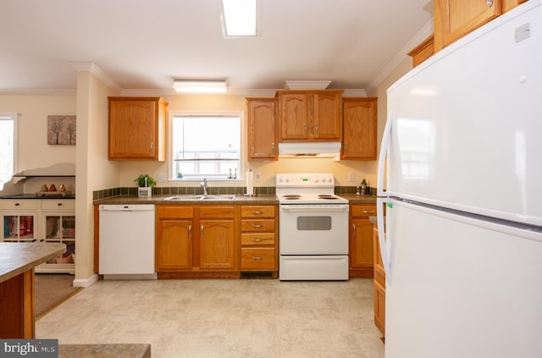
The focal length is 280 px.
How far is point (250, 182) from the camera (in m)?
3.736
